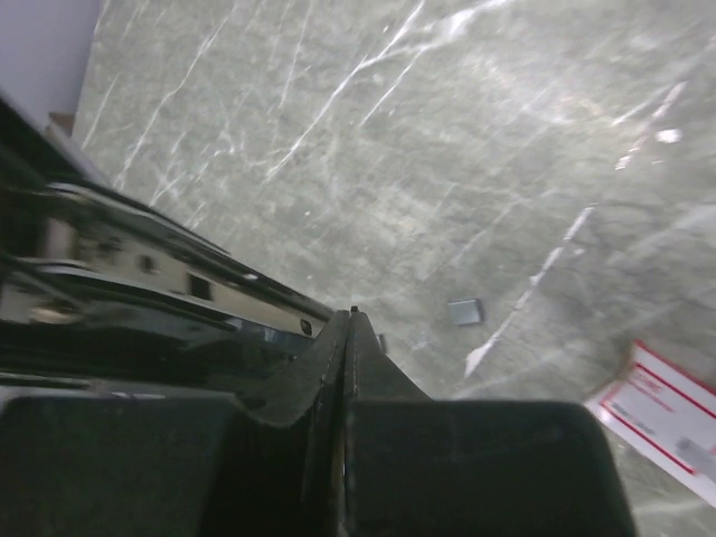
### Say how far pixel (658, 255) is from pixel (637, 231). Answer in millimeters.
14 mm

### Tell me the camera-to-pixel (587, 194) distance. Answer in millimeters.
208 mm

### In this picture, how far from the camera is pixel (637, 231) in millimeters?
197 mm

